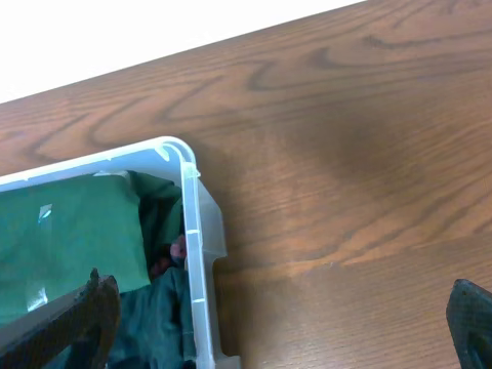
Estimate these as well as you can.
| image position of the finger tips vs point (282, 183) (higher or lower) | lower |
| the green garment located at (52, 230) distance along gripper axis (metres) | 0.16 |
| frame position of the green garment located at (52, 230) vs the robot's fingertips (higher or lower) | higher |
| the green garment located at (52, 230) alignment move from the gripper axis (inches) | left: 7; down: 3 |
